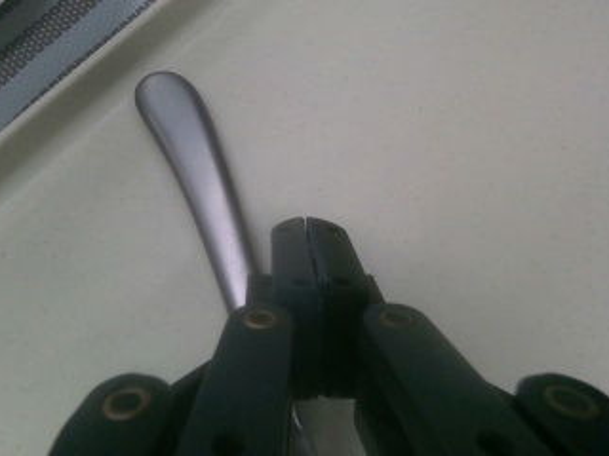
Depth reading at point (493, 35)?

around 144 mm

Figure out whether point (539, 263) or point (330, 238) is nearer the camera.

point (330, 238)

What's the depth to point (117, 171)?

around 118 mm

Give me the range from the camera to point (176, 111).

around 121 mm

